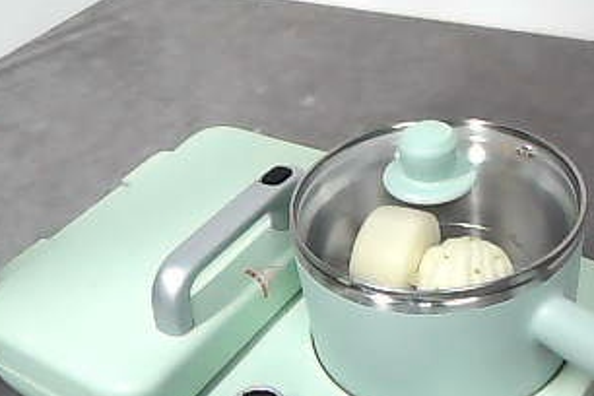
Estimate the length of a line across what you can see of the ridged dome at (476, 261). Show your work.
Physical span ≈ 4.7 cm
Endpoints: (420, 267), (509, 259)
Span in the image = √((509 − 420)² + (267 − 259)²) = 89 px
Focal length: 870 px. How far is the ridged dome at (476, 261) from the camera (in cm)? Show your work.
Distance = focal length × physical span / span in the image = 870 × 4.7 / 89 = 45.9 cm
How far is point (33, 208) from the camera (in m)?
0.80
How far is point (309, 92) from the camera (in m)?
0.89
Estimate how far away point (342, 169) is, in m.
0.51
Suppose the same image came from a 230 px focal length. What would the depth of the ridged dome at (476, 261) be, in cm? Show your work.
Distance = focal length × physical span / span in the image = 230 × 4.7 / 89 = 12.1 cm
